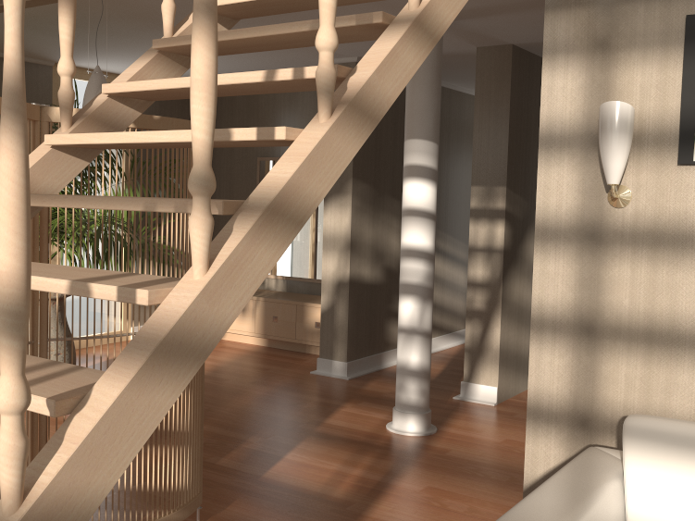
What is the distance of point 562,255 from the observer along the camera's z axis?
303 centimetres

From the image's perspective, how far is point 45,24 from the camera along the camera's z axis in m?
5.03

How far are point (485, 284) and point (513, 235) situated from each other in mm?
389

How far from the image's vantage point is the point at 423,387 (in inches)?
190

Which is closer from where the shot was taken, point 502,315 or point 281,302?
point 502,315

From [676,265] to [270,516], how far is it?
1915mm

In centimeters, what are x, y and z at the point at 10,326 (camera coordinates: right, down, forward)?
(-51, 10, 121)

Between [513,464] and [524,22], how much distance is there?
2475 mm

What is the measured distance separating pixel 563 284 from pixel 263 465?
1906 millimetres

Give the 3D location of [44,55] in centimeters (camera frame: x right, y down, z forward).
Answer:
(-234, -159, 622)

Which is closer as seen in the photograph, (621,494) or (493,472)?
(621,494)

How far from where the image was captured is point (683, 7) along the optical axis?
2771 millimetres

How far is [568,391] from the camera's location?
304 centimetres

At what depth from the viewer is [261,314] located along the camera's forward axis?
7292mm

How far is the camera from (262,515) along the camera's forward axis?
351 cm

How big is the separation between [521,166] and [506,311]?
1.00 metres

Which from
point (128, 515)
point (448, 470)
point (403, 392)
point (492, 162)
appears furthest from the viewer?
point (492, 162)

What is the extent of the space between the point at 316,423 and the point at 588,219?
252 centimetres

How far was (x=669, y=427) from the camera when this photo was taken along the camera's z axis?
2.46 metres

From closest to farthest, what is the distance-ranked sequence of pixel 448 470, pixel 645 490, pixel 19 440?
pixel 19 440 < pixel 645 490 < pixel 448 470

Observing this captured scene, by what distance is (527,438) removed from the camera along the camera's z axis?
3.13 meters

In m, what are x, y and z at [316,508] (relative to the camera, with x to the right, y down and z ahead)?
(-0.14, 1.09, 3.62)

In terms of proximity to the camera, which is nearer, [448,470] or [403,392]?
[448,470]
